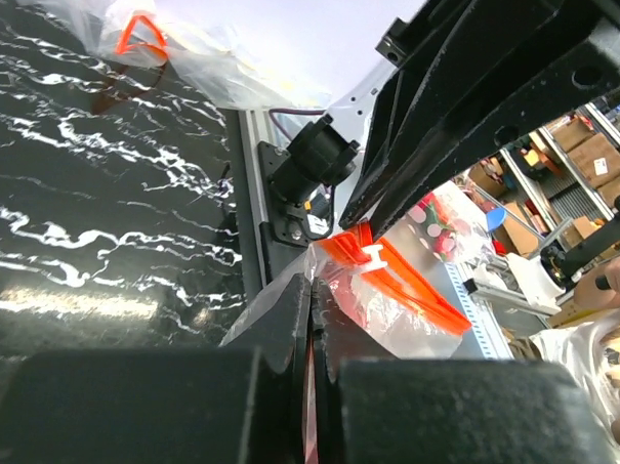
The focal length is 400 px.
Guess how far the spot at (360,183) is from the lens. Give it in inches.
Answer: 7.7
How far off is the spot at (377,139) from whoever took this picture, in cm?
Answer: 20.6
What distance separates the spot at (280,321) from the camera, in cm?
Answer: 9.7
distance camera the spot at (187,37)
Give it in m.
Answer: 0.592
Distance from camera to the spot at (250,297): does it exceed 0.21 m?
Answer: yes
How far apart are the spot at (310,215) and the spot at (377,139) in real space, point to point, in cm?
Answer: 43.8
